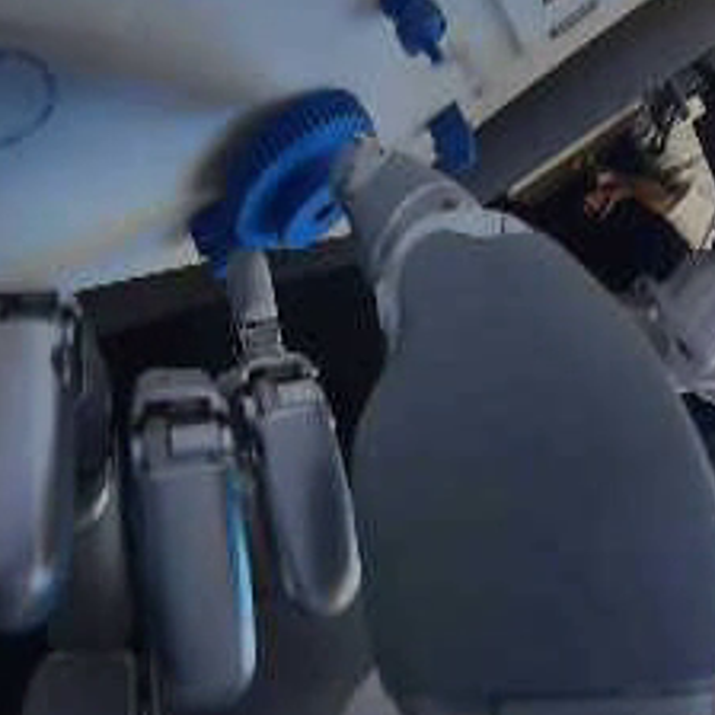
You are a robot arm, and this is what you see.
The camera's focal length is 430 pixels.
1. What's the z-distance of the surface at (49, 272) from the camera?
12.0 centimetres.
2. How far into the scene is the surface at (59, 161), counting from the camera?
8.6 centimetres.
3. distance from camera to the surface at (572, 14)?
14.4 centimetres.
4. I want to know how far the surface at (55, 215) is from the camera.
10.3 centimetres.
